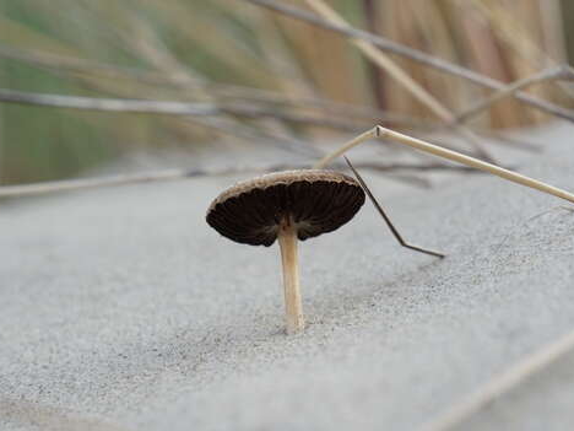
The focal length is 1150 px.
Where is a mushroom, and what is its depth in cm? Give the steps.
Location: (286, 217)
Opposite edges: (239, 242), (357, 182)
Size in pixels = √((357 - 239)² + (242 - 182)²) = 132 px
Physical size ≈ 3.0 cm
Depth = focal length · physical size / size in pixels = 1150 · 3.0 / 132 = 26.1 cm
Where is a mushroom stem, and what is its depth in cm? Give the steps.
Location: (291, 275)
Opposite edges: (286, 216), (296, 332)
Size in pixels = √((296 - 286)² + (332 - 216)²) = 116 px
Physical size ≈ 2.7 cm
Depth = focal length · physical size / size in pixels = 1150 · 2.7 / 116 = 26.8 cm
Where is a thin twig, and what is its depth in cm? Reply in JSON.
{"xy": [464, 161], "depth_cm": 25.4}
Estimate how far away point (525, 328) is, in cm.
21.7
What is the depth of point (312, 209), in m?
0.26
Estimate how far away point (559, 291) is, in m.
0.23
